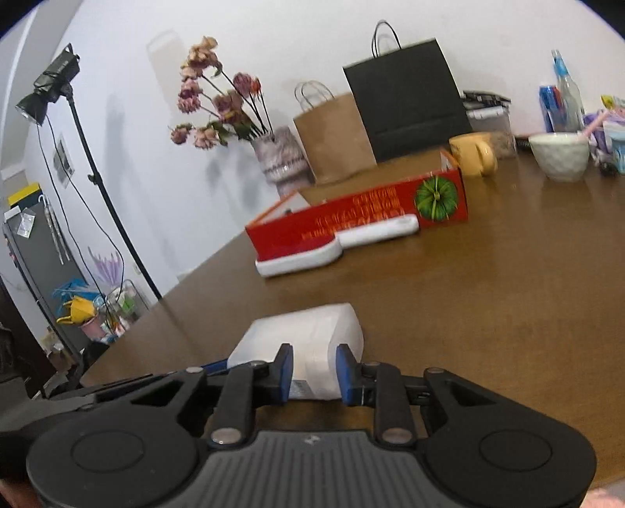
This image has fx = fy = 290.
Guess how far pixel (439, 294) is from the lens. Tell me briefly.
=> Pixel (439, 294) appears at a camera distance of 23.6 cm.
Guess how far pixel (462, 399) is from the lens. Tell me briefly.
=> Pixel (462, 399) appears at a camera distance of 7.6 cm.
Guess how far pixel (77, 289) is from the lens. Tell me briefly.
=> Pixel (77, 289) appears at a camera distance of 182.6 cm.
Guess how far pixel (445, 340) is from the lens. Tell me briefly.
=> Pixel (445, 340) appears at a camera distance of 18.9 cm.
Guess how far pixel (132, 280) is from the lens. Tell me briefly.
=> Pixel (132, 280) appears at a camera distance of 172.3 cm.
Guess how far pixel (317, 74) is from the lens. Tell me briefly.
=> Pixel (317, 74) appears at a camera distance of 69.4 cm.
